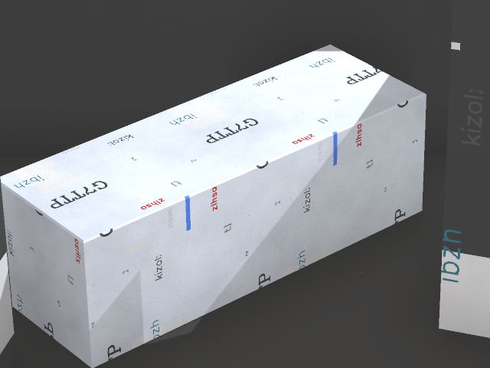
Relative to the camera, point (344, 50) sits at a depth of 1.013 m.
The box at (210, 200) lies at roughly 0.890 m from the camera.
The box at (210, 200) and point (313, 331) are 0.079 m apart.
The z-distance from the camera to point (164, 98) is 1.029 m.
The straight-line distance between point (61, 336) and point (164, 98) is 0.180 m.
